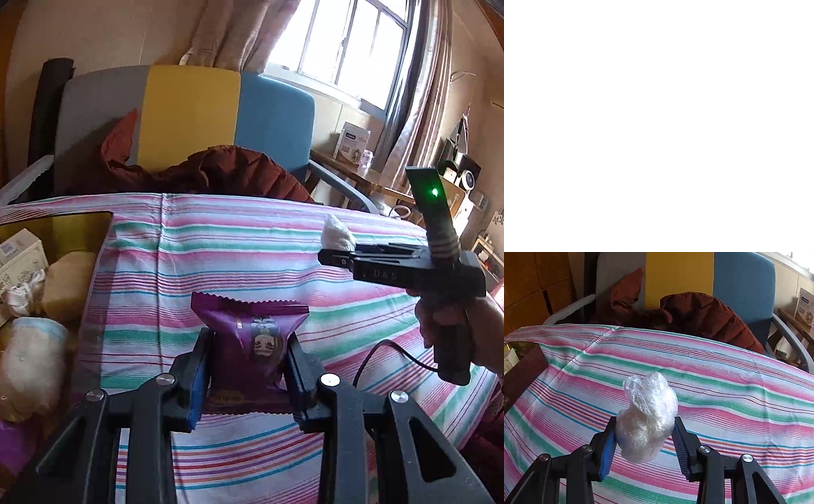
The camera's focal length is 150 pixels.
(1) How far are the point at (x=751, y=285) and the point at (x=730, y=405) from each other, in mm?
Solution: 764 mm
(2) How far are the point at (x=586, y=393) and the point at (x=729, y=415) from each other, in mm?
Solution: 208 mm
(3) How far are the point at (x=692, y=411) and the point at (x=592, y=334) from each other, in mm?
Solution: 301 mm
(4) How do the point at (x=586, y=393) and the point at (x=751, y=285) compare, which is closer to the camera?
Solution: the point at (x=586, y=393)
